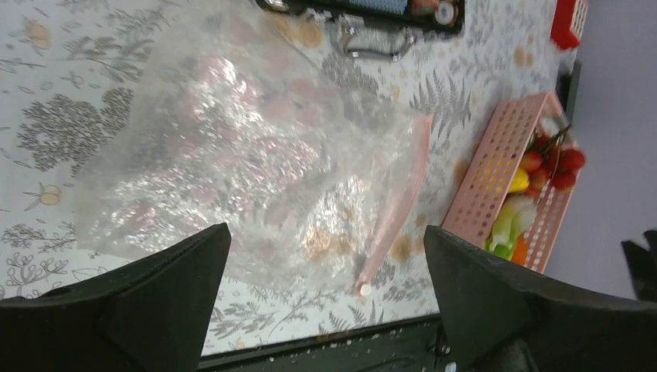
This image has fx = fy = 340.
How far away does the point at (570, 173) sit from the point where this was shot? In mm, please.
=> 556 mm
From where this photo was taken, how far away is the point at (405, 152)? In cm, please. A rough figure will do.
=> 47 cm
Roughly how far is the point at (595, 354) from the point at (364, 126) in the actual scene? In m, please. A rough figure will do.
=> 0.38 m
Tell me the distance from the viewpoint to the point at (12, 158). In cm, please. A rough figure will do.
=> 24 cm
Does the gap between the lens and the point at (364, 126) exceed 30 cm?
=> Yes
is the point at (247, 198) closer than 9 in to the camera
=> No
